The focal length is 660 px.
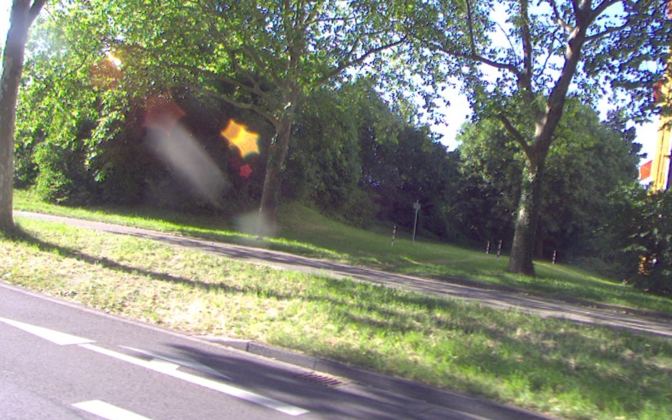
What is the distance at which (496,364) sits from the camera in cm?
781

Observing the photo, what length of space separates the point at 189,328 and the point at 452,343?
11.8 ft

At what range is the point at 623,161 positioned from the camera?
49.3 metres

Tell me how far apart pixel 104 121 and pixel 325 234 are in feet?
34.1

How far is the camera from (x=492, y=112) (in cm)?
1728

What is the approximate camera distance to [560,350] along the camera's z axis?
8555mm

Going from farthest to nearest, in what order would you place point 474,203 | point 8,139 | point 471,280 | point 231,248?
point 474,203, point 231,248, point 471,280, point 8,139

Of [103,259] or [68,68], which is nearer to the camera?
[103,259]

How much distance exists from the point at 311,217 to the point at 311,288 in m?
22.5

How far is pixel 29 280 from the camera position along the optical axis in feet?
37.8

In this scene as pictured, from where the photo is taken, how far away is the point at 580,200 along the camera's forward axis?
4764 cm

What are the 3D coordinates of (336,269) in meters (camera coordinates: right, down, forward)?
(0.00, 1.40, 15.96)

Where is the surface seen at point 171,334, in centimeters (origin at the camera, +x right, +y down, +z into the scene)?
(-218, 159, 869)

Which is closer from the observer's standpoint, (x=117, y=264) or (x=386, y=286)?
(x=386, y=286)

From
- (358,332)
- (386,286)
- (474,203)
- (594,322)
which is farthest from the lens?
(474,203)

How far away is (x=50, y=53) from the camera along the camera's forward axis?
21545 millimetres

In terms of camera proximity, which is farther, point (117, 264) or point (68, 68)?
point (68, 68)

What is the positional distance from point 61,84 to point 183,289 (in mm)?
13878

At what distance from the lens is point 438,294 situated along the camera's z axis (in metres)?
13.2

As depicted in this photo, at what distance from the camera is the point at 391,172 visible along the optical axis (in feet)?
193

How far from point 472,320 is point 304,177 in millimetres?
22900

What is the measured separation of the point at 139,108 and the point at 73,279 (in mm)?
21138

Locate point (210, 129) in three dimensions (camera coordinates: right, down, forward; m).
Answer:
(-5.68, -3.50, 29.92)
